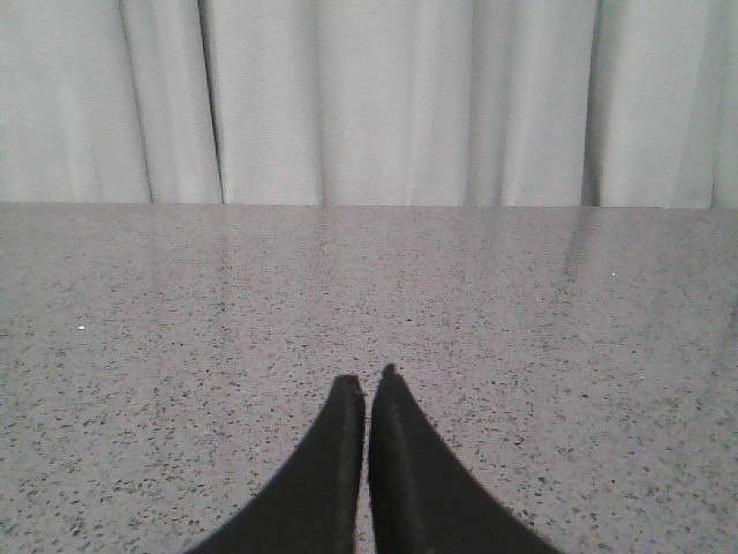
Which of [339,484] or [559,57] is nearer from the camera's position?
[339,484]

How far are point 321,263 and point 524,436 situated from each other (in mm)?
232

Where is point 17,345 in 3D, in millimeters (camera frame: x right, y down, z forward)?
(-199, 52, 325)

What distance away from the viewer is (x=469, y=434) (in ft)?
0.87

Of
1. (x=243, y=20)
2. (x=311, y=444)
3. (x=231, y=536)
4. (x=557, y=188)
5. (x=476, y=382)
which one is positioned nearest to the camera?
(x=231, y=536)

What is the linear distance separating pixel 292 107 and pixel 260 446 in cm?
39.0

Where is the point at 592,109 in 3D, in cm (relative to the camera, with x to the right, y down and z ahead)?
(24.7, -16.1, 63.7)

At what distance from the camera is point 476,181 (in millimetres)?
640

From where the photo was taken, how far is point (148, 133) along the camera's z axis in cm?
57.2

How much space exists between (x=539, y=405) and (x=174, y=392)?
7.22 inches

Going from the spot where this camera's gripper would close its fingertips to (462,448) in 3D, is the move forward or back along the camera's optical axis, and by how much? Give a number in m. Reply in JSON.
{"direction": "forward", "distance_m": 0.139}

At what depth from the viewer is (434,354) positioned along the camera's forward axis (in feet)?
1.08

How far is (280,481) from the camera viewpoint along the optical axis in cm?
7.6

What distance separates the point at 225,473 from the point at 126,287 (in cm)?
20.9

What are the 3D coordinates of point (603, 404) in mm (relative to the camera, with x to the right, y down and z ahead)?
(119, 76, 291)

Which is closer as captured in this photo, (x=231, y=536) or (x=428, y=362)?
(x=231, y=536)

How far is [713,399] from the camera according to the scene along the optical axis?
0.980 feet

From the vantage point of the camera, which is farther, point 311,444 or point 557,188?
point 557,188

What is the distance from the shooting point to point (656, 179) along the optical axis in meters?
0.64

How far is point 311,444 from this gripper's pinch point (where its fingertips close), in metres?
0.03

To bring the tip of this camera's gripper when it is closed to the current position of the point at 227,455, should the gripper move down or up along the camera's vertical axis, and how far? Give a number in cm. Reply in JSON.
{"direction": "down", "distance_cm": 5.4}

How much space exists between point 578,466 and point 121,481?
19.1 cm

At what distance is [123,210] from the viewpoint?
56.0 centimetres

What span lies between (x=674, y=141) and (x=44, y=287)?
615mm

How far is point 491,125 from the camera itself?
24.32 inches

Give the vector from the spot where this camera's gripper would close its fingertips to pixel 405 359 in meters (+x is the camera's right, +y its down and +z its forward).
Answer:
(0.021, 0.027, 0.207)

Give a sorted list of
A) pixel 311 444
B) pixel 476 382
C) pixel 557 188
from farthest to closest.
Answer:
pixel 557 188 → pixel 476 382 → pixel 311 444
